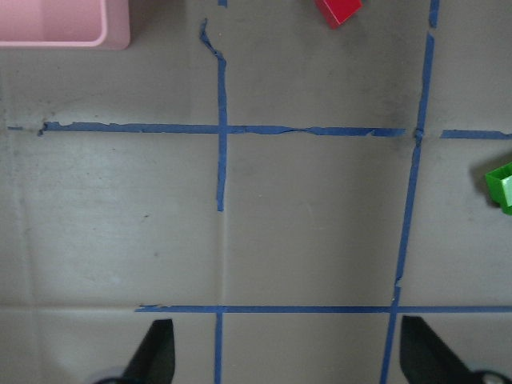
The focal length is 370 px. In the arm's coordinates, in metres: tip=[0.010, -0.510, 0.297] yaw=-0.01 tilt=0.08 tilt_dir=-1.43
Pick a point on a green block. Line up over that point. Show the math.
Green block: at (498, 179)
Going straight down, the gripper lands at: (264, 191)
Gap right in the image ~ 0.279 m
Gap up in the image ~ 0.011 m
Image right, in the arm's axes = (cos(yaw), sin(yaw)) = (cos(-0.01), sin(-0.01)) = (1.000, -0.010)
Image up, in the arm's axes = (-sin(yaw), cos(yaw)) = (0.010, 1.000)
Move = gap right * image right + gap up * image up = 0.279 * (1.000, -0.010) + 0.011 * (0.010, 1.000) = (0.279, 0.008) m
New position = tip + move = (0.010, -0.510) + (0.279, 0.008) = (0.289, -0.502) m
Distance to move = sqrt(0.279**2 + 0.008**2) = 0.279 m
Already lined up (within 0.02 m)? 0.279 >= 0.02, so no
